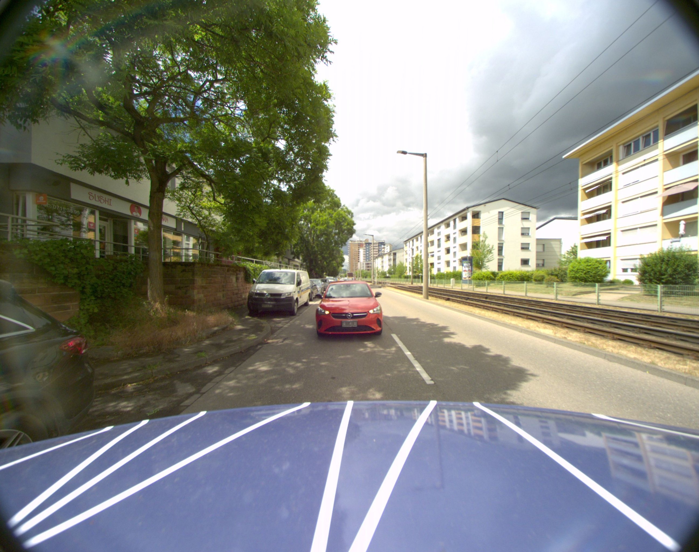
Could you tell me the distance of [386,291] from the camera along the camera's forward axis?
25153 millimetres

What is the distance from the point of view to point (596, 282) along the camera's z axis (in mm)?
20639

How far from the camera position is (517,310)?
12074 millimetres

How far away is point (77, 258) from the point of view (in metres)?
4.29

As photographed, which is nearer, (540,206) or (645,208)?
(645,208)

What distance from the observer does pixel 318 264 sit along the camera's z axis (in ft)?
118

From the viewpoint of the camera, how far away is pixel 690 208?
56.9 feet

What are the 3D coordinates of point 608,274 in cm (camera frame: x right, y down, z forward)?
(2163, -37, 2062)

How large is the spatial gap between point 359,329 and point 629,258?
2945 cm

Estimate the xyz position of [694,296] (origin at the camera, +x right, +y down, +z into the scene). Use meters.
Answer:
(17.81, 0.95, 12.74)

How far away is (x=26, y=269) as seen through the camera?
3663 mm

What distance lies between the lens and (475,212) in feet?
145

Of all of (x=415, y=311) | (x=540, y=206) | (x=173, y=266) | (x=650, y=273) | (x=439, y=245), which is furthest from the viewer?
(x=439, y=245)

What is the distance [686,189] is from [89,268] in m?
31.6

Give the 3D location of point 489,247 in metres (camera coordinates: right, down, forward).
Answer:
(19.97, -4.56, 35.41)

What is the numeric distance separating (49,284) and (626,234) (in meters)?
35.0

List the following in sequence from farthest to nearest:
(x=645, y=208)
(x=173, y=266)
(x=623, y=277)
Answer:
(x=623, y=277) > (x=645, y=208) > (x=173, y=266)

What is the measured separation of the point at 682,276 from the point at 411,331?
16.0 m

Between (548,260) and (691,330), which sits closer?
(691,330)

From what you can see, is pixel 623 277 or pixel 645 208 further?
pixel 623 277

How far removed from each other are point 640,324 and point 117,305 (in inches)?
611

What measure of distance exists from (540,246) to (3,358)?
5666 cm

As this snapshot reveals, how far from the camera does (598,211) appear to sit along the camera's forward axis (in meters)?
25.3
